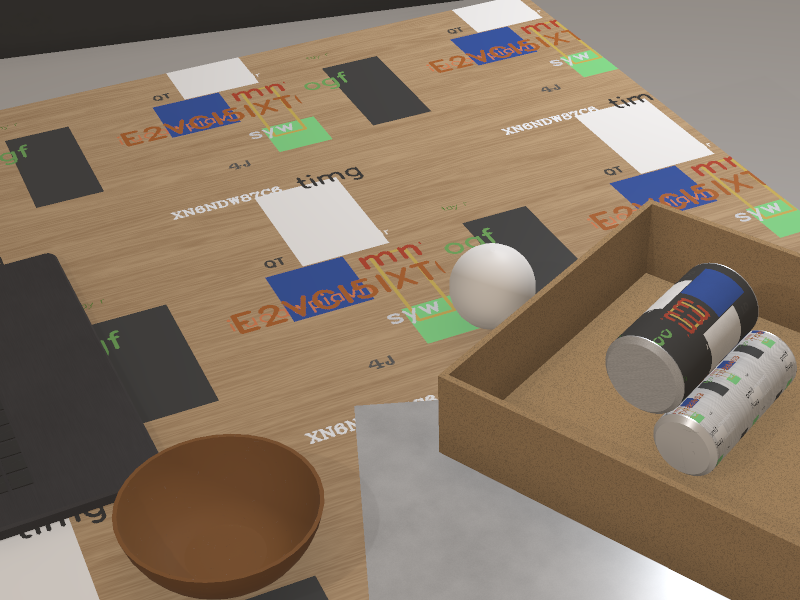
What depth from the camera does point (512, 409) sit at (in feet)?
3.391

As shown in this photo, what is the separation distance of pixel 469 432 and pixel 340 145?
0.504m

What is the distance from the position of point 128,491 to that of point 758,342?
486mm

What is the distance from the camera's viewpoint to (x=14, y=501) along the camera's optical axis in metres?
1.064

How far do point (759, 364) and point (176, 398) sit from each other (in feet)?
1.504

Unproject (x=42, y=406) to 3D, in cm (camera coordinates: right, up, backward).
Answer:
(-28.2, -8.4, -115.1)

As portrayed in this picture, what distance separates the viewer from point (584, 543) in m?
1.029

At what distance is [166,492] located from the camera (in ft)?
3.430

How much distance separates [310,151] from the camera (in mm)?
1486

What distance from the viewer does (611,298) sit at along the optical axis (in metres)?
1.250

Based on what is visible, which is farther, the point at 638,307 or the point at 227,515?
the point at 638,307

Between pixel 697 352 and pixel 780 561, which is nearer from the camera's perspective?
pixel 780 561

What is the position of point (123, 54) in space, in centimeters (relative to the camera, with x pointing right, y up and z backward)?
(-62.0, 55.1, -326.7)

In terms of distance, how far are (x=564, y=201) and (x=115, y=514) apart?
586 millimetres

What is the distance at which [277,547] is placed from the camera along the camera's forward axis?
102.8 cm

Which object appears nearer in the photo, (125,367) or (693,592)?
(693,592)

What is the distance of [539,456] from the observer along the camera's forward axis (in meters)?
1.038
